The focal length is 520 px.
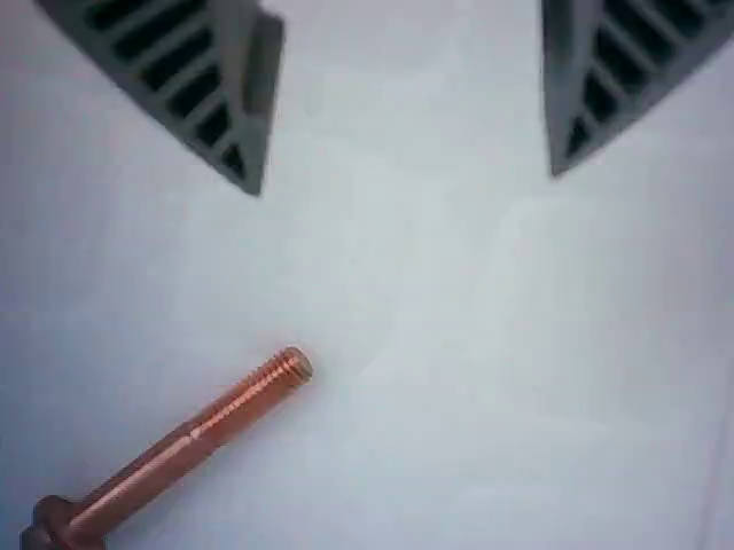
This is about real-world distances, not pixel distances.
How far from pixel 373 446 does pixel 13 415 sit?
0.564ft

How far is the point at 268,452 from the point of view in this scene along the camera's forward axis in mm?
238

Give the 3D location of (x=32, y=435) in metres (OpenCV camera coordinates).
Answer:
(-0.157, 0.076, 0.244)

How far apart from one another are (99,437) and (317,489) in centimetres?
10.5

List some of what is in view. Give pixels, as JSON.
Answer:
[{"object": "bolt", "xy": [172, 453]}]

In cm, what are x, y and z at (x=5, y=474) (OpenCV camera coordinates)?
(-16.9, 9.4, 24.1)

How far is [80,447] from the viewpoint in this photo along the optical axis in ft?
0.796

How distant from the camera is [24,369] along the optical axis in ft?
0.823

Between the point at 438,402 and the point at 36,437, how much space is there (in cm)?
19.0

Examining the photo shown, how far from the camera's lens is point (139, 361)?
249mm

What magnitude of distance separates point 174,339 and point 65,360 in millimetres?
53

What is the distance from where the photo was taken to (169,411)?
24.4 centimetres

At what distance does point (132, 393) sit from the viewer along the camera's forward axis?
0.808 ft

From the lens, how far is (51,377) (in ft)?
0.819

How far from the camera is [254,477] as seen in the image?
9.30 inches
